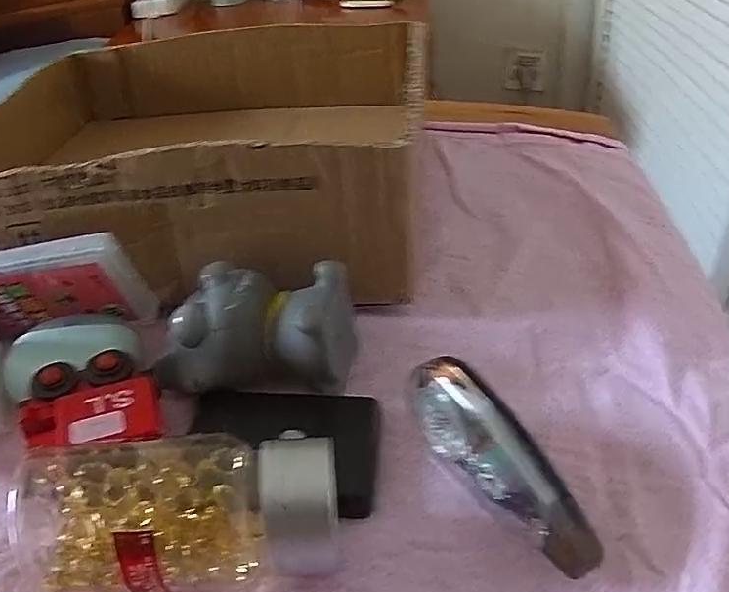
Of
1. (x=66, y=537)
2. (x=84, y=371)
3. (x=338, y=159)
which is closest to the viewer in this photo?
(x=66, y=537)

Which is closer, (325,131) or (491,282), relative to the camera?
(491,282)

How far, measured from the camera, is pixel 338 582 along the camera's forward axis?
0.207 meters

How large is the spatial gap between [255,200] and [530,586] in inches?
6.91

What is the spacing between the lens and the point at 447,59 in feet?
4.578

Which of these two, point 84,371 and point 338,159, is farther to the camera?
point 338,159

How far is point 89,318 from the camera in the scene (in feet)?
0.960

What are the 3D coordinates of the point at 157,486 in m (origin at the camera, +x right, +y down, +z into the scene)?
(-0.058, 0.052, 0.193)

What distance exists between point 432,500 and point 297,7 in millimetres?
1041

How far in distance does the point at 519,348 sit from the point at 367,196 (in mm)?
88

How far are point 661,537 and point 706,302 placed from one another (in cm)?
15.3

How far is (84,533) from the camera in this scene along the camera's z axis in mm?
187

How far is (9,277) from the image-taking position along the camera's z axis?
27.7 centimetres

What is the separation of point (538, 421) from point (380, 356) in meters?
0.070

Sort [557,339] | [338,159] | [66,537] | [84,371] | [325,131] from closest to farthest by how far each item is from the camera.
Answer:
[66,537] → [84,371] → [338,159] → [557,339] → [325,131]

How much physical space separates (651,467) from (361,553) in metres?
0.109

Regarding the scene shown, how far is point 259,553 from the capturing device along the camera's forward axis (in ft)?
0.621

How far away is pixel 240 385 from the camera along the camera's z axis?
269 millimetres

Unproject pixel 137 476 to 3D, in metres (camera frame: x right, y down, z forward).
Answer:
(-0.065, 0.050, 0.196)

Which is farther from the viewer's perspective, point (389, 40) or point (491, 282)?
point (389, 40)

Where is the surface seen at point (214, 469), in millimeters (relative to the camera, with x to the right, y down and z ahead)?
(-41, 47, 194)

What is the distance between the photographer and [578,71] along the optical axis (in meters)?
1.367

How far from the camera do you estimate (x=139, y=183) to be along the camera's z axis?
0.929 feet
